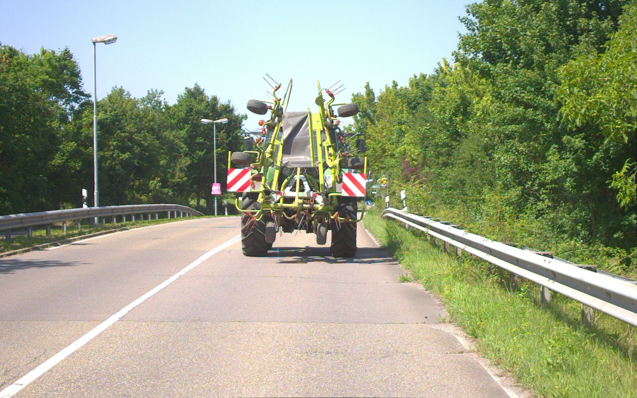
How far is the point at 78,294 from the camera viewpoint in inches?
601

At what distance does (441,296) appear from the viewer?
15.3m

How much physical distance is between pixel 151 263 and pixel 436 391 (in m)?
12.9

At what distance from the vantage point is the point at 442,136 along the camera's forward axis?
34179mm

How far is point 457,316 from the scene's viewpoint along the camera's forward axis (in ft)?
40.3

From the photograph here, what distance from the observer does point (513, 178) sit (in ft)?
84.1

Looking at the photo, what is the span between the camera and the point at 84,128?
2256 inches

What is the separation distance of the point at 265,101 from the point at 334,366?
11925 mm

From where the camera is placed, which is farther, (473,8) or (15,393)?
(473,8)

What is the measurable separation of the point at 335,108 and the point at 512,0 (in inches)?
181

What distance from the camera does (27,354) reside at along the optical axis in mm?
9857

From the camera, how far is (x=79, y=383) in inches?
335

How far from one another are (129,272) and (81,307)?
544cm

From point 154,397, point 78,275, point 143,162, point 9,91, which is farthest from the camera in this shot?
point 143,162

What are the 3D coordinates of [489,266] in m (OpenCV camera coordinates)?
(2.44, 1.01, 16.01)

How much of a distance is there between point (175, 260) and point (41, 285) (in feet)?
17.9

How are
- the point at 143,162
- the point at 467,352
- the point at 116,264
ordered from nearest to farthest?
1. the point at 467,352
2. the point at 116,264
3. the point at 143,162

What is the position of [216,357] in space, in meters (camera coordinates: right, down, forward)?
(-0.86, 1.40, 9.83)

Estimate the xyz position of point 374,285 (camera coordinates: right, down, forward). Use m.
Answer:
(0.87, 1.35, 17.11)

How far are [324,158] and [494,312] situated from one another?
933 centimetres

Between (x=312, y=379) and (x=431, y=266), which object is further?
(x=431, y=266)

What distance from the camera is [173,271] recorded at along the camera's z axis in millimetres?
19092
